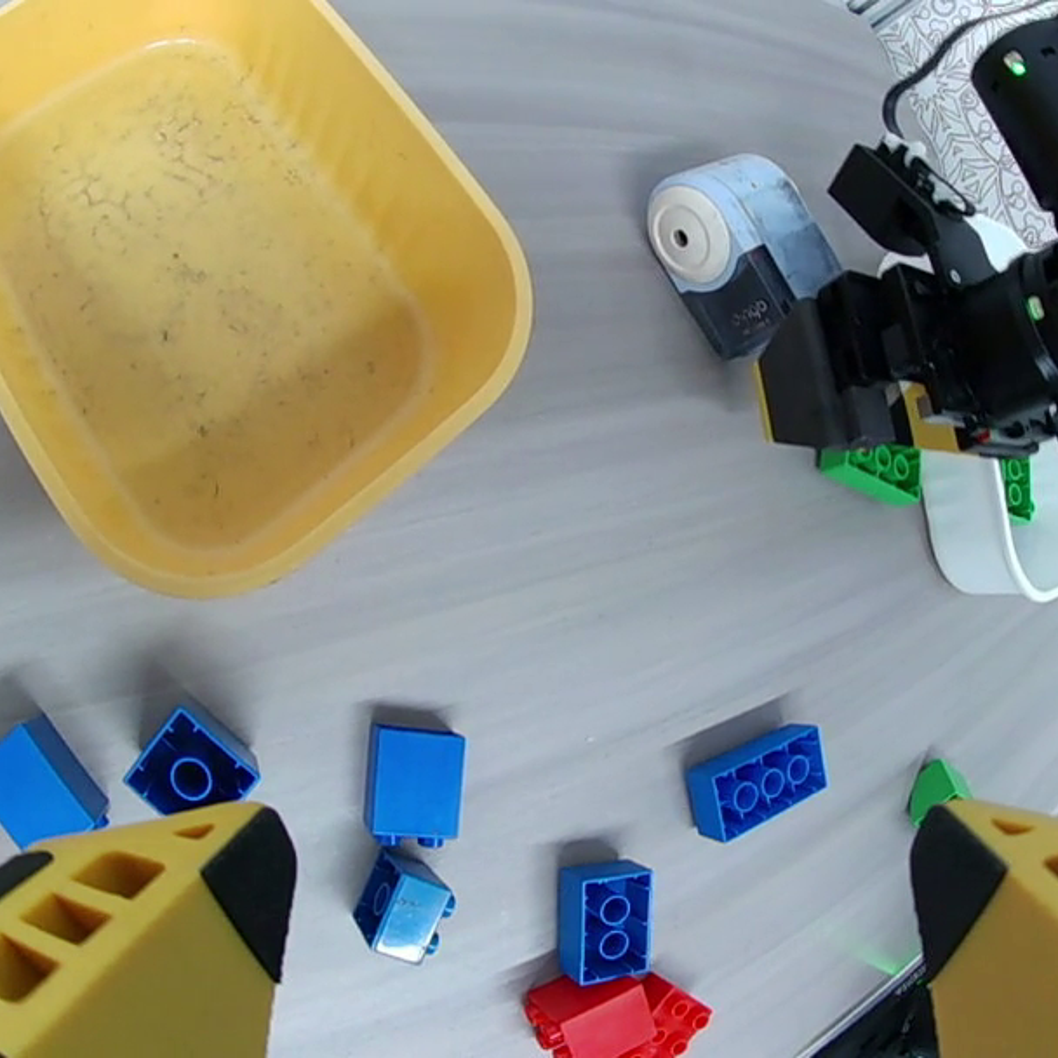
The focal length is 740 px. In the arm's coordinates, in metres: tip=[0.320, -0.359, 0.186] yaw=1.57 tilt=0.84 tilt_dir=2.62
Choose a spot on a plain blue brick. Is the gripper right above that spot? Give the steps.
Plain blue brick: at (415, 766)
Spot straight below the gripper: (341, 745)
Gap right in the image: about 0.022 m
Gap up in the image: about -0.006 m
Image right, in the arm's axes = (cos(yaw), sin(yaw)) = (cos(1.57), sin(1.57)) = (0.001, 1.000)
Image up, in the arm's axes = (-sin(yaw), cos(yaw)) = (-1.000, 0.001)
Move = gap right * image right + gap up * image up = 0.022 * (0.001, 1.000) + (-0.006) * (-1.000, 0.001) = (0.006, 0.022) m
Goal = tip + move = (0.320, -0.359) + (0.006, 0.022) = (0.326, -0.337) m
Length of the move = sqrt(0.006^2 + 0.022^2) = 0.023 m
Lined up (within 0.02 m)? 0.023 >= 0.02, so no
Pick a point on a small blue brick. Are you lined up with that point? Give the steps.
Small blue brick: at (42, 796)
Spot straight below the gripper: (341, 745)
Gap right in the image: about -0.106 m
Gap up in the image: about -0.022 m
Image right, in the arm's axes = (cos(yaw), sin(yaw)) = (cos(1.57), sin(1.57)) = (0.001, 1.000)
Image up, in the arm's axes = (-sin(yaw), cos(yaw)) = (-1.000, 0.001)
Move = gap right * image right + gap up * image up = -0.106 * (0.001, 1.000) + (-0.022) * (-1.000, 0.001) = (0.022, -0.106) m
Goal = tip + move = (0.320, -0.359) + (0.022, -0.106) = (0.342, -0.465) m
Length of the move = sqrt(0.022^2 + (-0.106)^2) = 0.108 m
Lined up (within 0.02 m)? 0.108 >= 0.02, so no
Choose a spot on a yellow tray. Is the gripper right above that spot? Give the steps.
Yellow tray: at (235, 287)
Spot straight below the gripper: (341, 745)
Gap right in the image: about -0.056 m
Gap up in the image: about 0.160 m
Image right, in the arm's axes = (cos(yaw), sin(yaw)) = (cos(1.57), sin(1.57)) = (0.001, 1.000)
Image up, in the arm's axes = (-sin(yaw), cos(yaw)) = (-1.000, 0.001)
Move = gap right * image right + gap up * image up = -0.056 * (0.001, 1.000) + 0.160 * (-1.000, 0.001) = (-0.160, -0.056) m
Goal = tip + move = (0.320, -0.359) + (-0.160, -0.056) = (0.160, -0.415) m
Length of the move = sqrt((-0.160)^2 + (-0.056)^2) = 0.170 m
Lined up (within 0.02 m)? 0.170 >= 0.02, so no
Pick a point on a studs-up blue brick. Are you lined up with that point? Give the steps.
Studs-up blue brick: at (742, 787)
Spot straight below the gripper: (341, 745)
Gap right in the image: about 0.166 m
Gap up in the image: about -0.024 m
Image right, in the arm's axes = (cos(yaw), sin(yaw)) = (cos(1.57), sin(1.57)) = (0.001, 1.000)
Image up, in the arm's axes = (-sin(yaw), cos(yaw)) = (-1.000, 0.001)
Move = gap right * image right + gap up * image up = 0.166 * (0.001, 1.000) + (-0.024) * (-1.000, 0.001) = (0.024, 0.166) m
Goal = tip + move = (0.320, -0.359) + (0.024, 0.166) = (0.344, -0.193) m
Length of the move = sqrt(0.024^2 + 0.166^2) = 0.168 m
Lined up (within 0.02 m)? 0.168 >= 0.02, so no
